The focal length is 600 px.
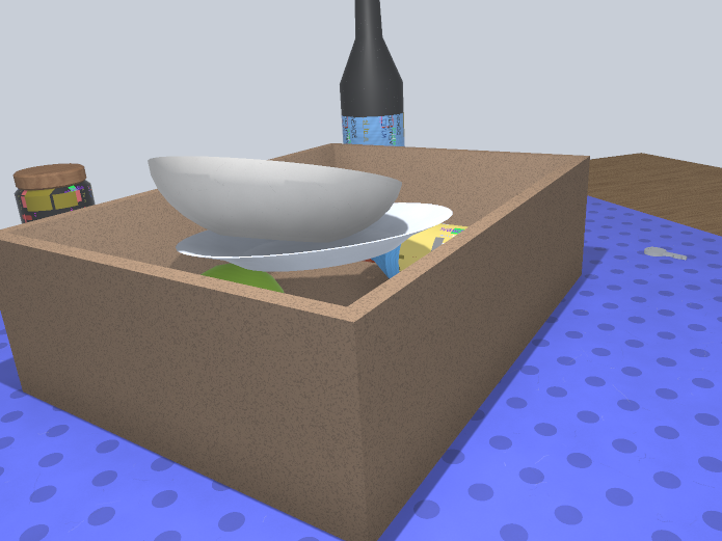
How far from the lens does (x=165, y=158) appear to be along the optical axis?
0.372m

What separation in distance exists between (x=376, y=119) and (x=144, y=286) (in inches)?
17.04

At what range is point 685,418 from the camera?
36.6 cm

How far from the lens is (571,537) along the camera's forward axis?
0.286 meters

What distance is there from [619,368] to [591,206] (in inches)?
18.09

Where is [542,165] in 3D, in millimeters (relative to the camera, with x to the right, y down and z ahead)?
(176, -101, 569)

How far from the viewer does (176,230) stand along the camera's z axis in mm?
524

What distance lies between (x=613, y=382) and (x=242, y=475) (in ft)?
0.833

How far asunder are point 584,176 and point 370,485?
38.4 cm

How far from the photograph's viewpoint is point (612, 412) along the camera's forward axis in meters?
0.376

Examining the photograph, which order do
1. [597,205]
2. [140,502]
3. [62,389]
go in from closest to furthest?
[140,502] → [62,389] → [597,205]

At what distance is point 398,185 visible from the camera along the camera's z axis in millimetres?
416

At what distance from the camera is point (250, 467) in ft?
1.040

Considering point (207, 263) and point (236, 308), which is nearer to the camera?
point (236, 308)

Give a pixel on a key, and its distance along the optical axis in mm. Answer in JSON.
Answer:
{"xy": [662, 252], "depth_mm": 630}

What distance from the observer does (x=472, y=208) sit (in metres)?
0.625

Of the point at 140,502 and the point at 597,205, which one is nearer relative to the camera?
the point at 140,502

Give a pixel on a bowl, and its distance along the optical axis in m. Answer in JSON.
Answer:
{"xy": [273, 196], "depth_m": 0.359}

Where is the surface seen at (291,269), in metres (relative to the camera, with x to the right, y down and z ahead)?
(-0.045, -0.001, 0.390)
